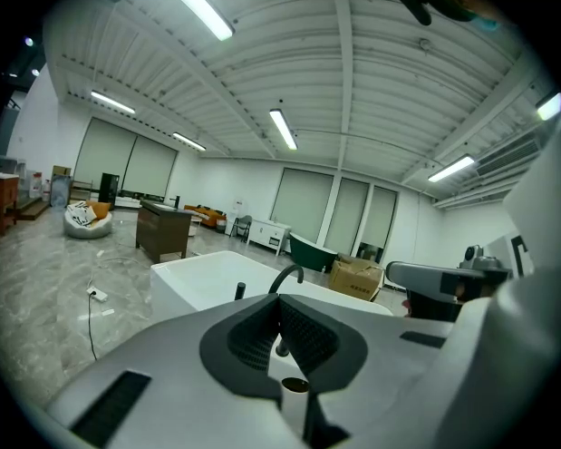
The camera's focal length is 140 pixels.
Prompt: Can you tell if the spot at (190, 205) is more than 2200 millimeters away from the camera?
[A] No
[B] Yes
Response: B

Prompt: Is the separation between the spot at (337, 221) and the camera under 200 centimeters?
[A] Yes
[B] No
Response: B

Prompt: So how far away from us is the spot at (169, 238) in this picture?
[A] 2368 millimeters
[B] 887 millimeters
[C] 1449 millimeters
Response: C

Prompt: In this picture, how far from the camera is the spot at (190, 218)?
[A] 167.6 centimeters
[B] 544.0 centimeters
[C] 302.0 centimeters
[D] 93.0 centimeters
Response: A

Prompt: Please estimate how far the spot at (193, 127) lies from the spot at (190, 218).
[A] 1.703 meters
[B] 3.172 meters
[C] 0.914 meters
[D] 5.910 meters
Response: B

